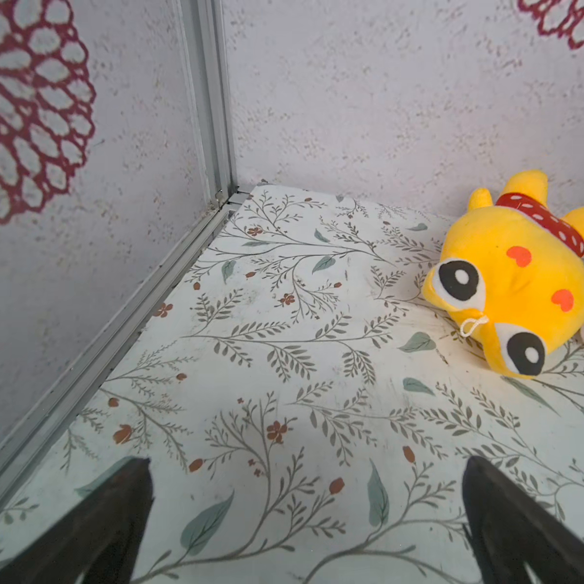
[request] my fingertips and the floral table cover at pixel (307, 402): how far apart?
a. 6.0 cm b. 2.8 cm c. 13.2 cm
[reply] c
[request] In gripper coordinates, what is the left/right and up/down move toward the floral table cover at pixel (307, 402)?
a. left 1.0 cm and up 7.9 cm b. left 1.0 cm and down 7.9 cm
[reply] b
